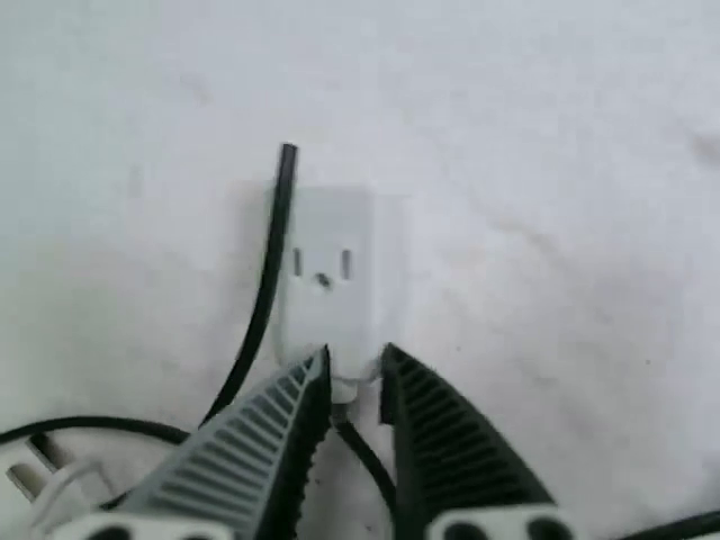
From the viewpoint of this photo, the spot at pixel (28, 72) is 5.5 inches away.
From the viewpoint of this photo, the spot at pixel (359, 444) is 5.5 inches away.
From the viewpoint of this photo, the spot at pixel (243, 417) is 3.7 inches away.
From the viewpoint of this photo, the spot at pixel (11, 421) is 6.0 inches away.
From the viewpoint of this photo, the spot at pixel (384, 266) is 5.3 inches away.
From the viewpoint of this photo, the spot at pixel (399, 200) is 5.2 inches away.
